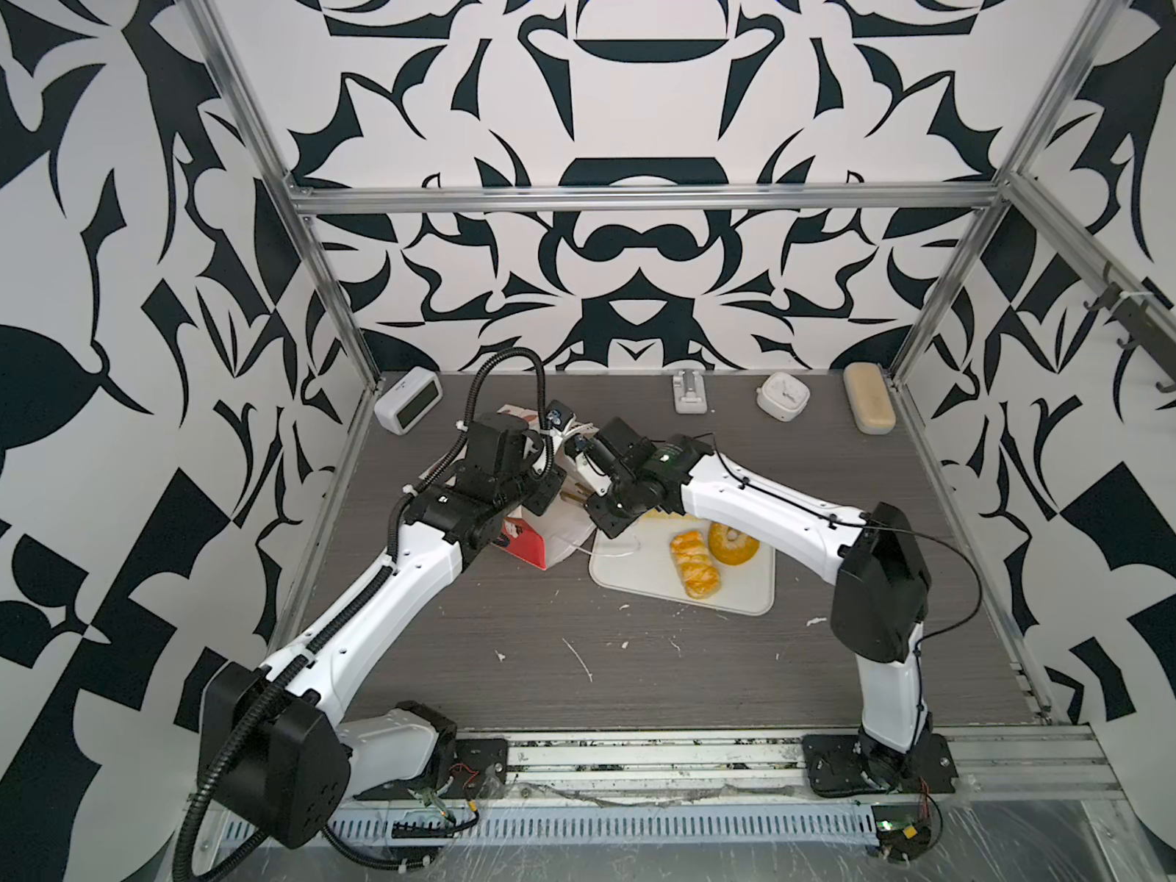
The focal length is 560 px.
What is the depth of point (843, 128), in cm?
88.3
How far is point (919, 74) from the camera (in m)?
0.825
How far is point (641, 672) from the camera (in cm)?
83.6
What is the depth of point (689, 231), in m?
1.027
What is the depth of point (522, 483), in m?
0.676
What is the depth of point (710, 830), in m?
0.712
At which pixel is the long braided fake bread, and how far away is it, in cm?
(696, 564), 89.6 cm
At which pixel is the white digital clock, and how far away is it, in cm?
(406, 406), 108.7 cm
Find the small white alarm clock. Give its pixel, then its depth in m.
(782, 395), 1.150 m
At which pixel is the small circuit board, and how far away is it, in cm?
(901, 827), 71.5 cm
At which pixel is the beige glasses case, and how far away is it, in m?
(872, 407), 1.125 m
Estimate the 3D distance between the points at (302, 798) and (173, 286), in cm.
64.3
